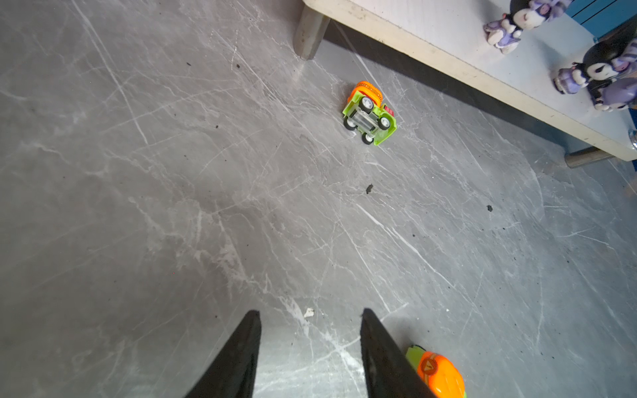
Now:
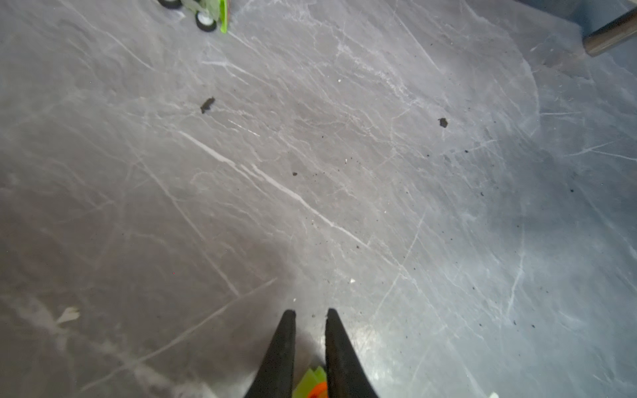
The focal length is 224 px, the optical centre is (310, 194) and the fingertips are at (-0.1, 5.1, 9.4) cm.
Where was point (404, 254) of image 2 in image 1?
[474, 295]
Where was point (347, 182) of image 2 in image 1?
[441, 243]
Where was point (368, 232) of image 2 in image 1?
[454, 278]
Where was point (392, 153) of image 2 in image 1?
[463, 226]
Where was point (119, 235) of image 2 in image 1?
[331, 265]
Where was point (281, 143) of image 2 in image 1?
[406, 215]
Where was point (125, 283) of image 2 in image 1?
[334, 296]
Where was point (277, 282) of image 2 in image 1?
[408, 306]
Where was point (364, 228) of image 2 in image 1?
[451, 275]
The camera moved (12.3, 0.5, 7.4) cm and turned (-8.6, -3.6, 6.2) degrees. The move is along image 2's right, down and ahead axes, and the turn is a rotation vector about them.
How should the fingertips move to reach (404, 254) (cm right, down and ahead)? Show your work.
In image 1: (474, 295)
Lens distortion: small
Without the rotation = (474, 295) rotated by (8.6, 3.6, -6.2) degrees = (496, 242)
Disparity in x = 496 - 404 = 92 px
Pixels from centre = 496 - 310 = 186 px
Depth = (focal length * move right - pixels from centre * move ahead) / disparity = (224 * 12.3 - 186 * 7.4) / 92 = (2755.2 - 1376.4) / 92 = 1378.8 / 92 = 15.0 cm
Right of the camera ~ 6.3 cm
Down from the camera ~ 3.7 cm
Offset = (right, down, depth) - fingertips = (6.3, 3.7, 15.0) - (-0.1, 5.1, 9.4) = (6.4, -1.4, 5.6) cm
Would closing now pinch that exact spot? no
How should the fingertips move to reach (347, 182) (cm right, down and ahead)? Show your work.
In image 1: (441, 243)
Lens distortion: small
Without the rotation = (441, 243) rotated by (8.6, 3.6, -6.2) degrees = (461, 195)
Disparity in x = 461 - 347 = 114 px
Pixels from centre = 461 - 310 = 151 px
Depth = (focal length * move right - pixels from centre * move ahead) / disparity = (224 * 12.3 - 151 * 7.4) / 114 = (2755.2 - 1117.4) / 114 = 1637.8 / 114 = 14.4 cm
Right of the camera = (x - centre x) * depth / focal length = (347 - 310) * 14.4 / 224 = 2.4 cm
Down from the camera = (y - centre y) * depth / focal length = (182 - 194) * 14.4 / 224 = -0.8 cm
Offset = (right, down, depth) - fingertips = (2.4, -0.8, 14.4) - (-0.1, 5.1, 9.4) = (2.5, -5.9, 5.0) cm
Would closing now pinch that exact spot? no
